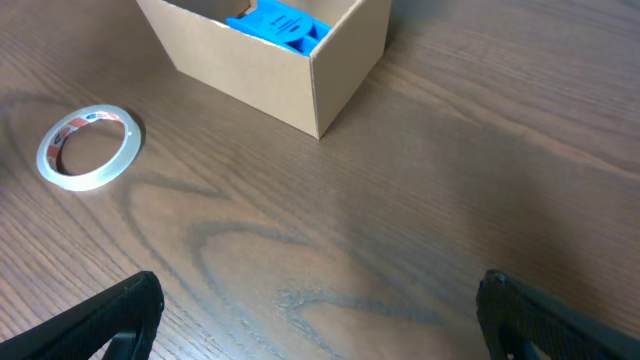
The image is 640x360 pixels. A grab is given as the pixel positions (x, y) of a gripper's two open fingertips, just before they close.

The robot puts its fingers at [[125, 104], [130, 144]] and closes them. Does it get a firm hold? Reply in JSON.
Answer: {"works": false, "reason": "finger_hits_object"}

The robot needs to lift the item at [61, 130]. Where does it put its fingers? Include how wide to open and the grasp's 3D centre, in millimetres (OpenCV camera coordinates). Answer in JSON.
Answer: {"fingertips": [[108, 131], [135, 108]], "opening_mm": 35, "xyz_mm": [-202, -61, 335]}

